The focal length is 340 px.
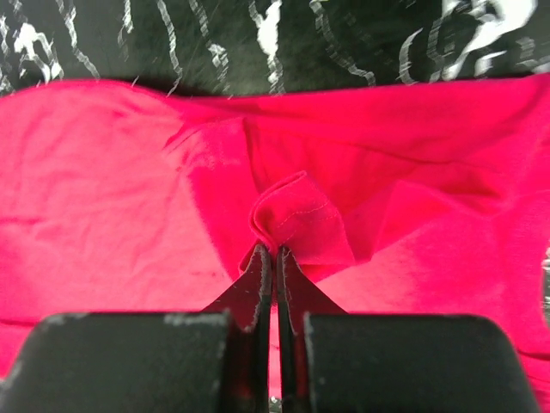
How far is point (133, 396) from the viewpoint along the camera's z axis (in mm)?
29

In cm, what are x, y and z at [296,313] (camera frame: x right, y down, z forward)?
(0.4, 2.4, 7.7)

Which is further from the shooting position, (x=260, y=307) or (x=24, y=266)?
(x=24, y=266)

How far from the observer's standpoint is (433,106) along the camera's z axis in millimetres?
199

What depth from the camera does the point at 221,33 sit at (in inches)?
8.44

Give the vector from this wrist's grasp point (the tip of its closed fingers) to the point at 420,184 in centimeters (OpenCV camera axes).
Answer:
(9.2, -3.6, 6.4)

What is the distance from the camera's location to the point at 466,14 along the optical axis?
7.00 inches

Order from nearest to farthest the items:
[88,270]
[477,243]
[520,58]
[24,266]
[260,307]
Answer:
[260,307] < [520,58] < [477,243] < [88,270] < [24,266]

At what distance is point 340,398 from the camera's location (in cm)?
2.9

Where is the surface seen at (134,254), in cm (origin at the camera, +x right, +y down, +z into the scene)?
(-13.5, 4.1, 31.4)

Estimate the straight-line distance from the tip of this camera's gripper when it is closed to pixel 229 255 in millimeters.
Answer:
118

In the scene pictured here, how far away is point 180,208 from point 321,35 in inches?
6.58

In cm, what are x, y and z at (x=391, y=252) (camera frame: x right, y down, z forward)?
(8.2, 3.1, 24.4)

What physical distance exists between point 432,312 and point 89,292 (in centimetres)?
33.8

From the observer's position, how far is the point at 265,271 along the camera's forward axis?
11.1 centimetres

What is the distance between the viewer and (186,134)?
0.24 metres

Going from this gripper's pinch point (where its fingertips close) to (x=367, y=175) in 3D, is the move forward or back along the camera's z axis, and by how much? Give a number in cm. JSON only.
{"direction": "forward", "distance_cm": 7.9}

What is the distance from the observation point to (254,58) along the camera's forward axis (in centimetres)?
21.6

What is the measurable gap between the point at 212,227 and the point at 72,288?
0.22 m

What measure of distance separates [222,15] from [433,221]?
0.19 m

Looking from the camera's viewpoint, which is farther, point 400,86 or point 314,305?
point 400,86

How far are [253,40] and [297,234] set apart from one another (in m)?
0.14

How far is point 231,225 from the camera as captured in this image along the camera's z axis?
254 mm

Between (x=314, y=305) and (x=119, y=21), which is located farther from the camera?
(x=119, y=21)

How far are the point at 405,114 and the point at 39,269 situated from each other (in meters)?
0.39

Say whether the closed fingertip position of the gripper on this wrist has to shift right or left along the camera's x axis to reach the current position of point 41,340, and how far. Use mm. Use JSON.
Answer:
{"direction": "left", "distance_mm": 21}

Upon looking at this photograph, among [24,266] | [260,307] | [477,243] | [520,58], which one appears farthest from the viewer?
[24,266]
